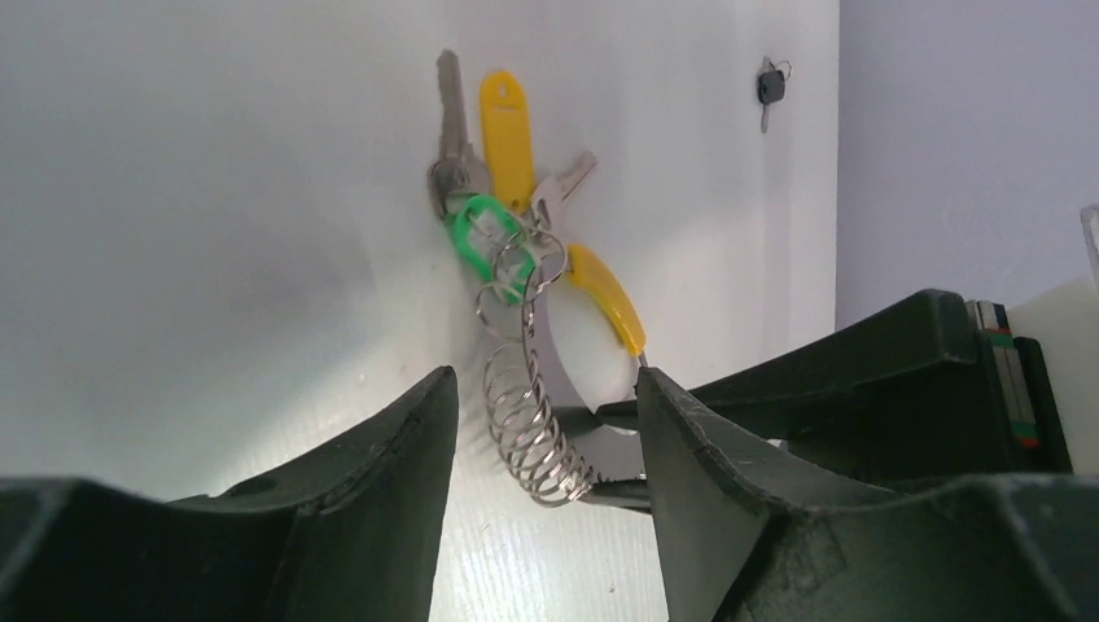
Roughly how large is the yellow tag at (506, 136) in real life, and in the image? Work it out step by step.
Actual span: about 4.8 cm
Opposite edges: (499, 71), (515, 211)
Span in the image = sqrt((515 - 499)^2 + (211 - 71)^2) = 141 px
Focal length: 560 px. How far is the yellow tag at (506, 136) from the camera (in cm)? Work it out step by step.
Depth = focal length * actual span / span in the image = 560 * 4.8 / 141 = 19.1 cm
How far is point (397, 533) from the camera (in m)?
0.09
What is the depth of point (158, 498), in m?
0.12
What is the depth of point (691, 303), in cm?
33.4
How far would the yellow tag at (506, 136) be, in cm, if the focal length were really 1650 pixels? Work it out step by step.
Depth = focal length * actual span / span in the image = 1650 * 4.8 / 141 = 56.2 cm
